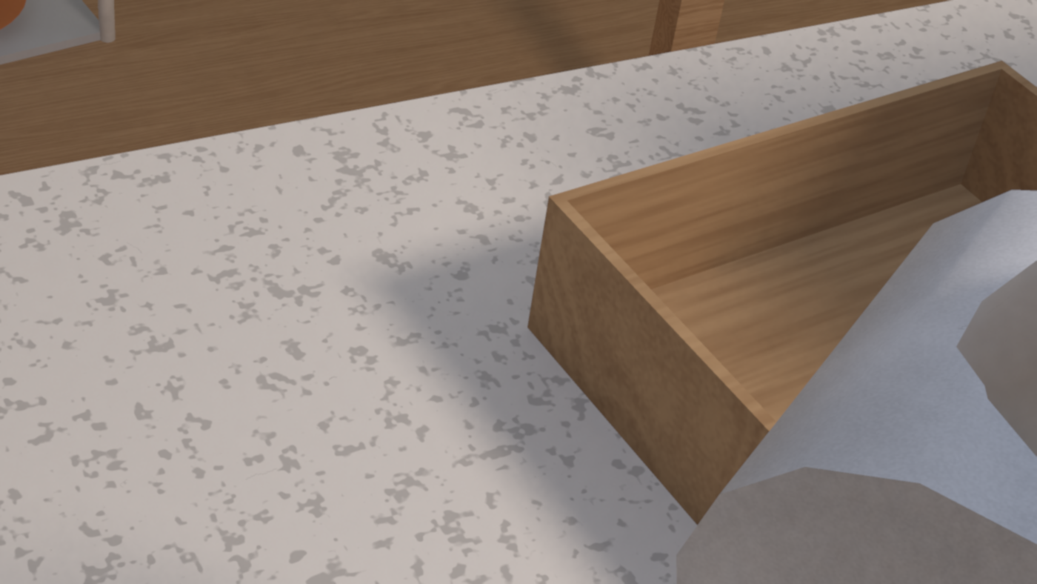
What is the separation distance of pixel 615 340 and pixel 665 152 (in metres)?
0.16

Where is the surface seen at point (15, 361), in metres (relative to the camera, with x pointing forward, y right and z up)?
(0.587, -0.166, -0.023)

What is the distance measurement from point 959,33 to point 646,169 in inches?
10.65

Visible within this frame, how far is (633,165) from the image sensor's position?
2.324 ft

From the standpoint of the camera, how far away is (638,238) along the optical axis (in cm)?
62.4

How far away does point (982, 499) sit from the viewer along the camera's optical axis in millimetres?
290

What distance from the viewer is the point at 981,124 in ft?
2.30

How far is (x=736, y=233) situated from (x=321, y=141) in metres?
0.17

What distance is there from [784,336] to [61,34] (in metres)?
1.84

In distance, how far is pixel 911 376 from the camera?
319mm

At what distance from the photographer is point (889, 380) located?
319 millimetres

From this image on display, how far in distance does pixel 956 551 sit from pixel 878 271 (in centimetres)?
38.6

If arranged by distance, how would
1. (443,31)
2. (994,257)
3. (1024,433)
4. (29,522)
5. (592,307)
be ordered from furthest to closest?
(443,31), (592,307), (29,522), (994,257), (1024,433)

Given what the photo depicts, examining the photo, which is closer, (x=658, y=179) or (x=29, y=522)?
(x=29, y=522)

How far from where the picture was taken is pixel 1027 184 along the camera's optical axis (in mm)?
689

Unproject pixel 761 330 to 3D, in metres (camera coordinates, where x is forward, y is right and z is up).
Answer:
(0.638, 0.087, -0.014)

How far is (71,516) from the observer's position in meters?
0.54

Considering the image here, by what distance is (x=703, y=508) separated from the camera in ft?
1.84

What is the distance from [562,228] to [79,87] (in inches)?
69.70

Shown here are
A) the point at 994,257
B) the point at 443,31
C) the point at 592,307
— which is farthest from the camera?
the point at 443,31

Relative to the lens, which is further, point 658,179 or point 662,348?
point 658,179

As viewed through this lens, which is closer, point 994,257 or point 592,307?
point 994,257

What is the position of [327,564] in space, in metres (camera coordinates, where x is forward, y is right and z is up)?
(0.538, -0.058, -0.082)
